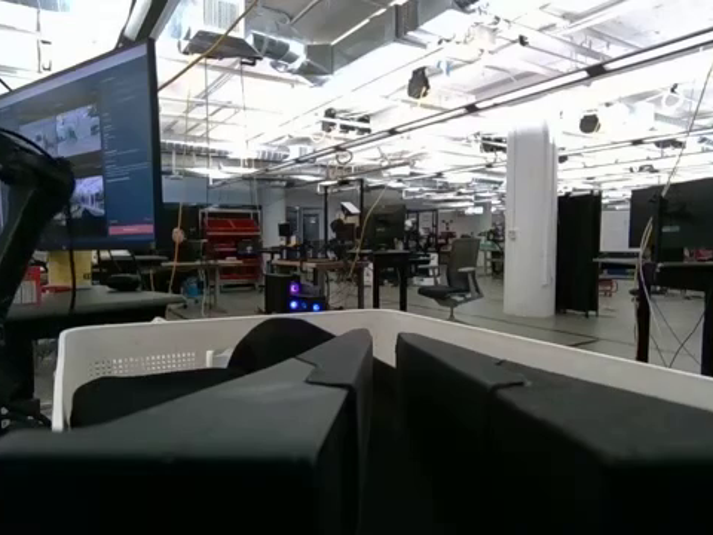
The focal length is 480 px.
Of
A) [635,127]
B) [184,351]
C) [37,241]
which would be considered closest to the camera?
[184,351]

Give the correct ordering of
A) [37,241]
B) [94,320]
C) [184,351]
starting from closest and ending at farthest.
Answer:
[184,351]
[37,241]
[94,320]

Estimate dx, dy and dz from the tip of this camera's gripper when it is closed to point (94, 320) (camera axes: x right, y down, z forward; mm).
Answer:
(-579, 96, 915)

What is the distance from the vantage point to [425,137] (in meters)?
5.861

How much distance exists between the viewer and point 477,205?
19.886 feet

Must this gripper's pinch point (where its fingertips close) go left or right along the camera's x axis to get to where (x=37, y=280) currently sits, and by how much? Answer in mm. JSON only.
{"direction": "left", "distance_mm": 709}

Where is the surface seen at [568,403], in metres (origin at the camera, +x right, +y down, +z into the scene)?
(0.024, 0.015, 0.056)

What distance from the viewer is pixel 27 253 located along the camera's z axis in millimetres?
644

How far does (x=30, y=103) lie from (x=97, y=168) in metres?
0.312

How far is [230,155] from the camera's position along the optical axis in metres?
5.468

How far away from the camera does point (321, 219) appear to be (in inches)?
226.79

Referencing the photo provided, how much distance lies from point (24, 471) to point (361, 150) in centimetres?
602.1

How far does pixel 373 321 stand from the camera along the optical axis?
0.494 m

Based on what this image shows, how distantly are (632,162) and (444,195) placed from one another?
82.75 inches

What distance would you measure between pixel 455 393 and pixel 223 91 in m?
5.848

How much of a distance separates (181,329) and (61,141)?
3.086ft

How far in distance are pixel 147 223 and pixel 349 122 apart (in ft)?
16.560

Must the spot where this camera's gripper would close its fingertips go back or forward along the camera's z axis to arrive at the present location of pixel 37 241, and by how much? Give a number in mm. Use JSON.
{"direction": "forward", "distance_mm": 543}

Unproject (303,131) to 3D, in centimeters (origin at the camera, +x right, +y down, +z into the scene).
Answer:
(-63.3, -161.2, 571.1)

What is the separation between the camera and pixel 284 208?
5790 millimetres

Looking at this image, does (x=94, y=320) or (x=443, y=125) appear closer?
(x=94, y=320)

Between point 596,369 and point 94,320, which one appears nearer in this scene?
point 596,369

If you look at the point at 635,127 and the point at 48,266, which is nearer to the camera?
the point at 48,266

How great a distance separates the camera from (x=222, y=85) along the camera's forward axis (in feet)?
17.580

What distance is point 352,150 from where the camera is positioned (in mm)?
5870

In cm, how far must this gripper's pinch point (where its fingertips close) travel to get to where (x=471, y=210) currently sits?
616.3

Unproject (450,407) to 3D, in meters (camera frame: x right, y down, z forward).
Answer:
(0.013, 0.020, 0.070)
